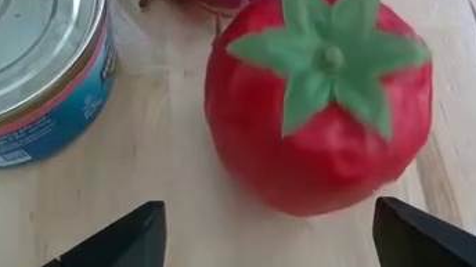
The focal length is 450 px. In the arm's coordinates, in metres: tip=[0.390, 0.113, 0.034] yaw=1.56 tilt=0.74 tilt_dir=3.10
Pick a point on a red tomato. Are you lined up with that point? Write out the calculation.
Red tomato: pixel (320, 96)
Where the gripper would land if lowered vertically: (264, 251)
Error right in the picture ≈ 0.008 m
Error up in the picture ≈ 0.026 m
Picture right, in the arm's axes = (cos(yaw), sin(yaw)) = (cos(1.56), sin(1.56)) = (0.011, 1.000)
Picture up, in the arm's axes = (-sin(yaw), cos(yaw)) = (-1.000, 0.011)
Move = error right × picture right + error up × picture up = 0.008 × (0.011, 1.000) + 0.026 × (-1.000, 0.011) = (-0.026, 0.008) m
Target = tip + move = (0.390, 0.113) + (-0.026, 0.008) = (0.364, 0.121) m
Distance to move = √((-0.026)² + 0.008²) = 0.027 m
Lined up (within 0.02 m)? 0.027 ≥ 0.02, so no
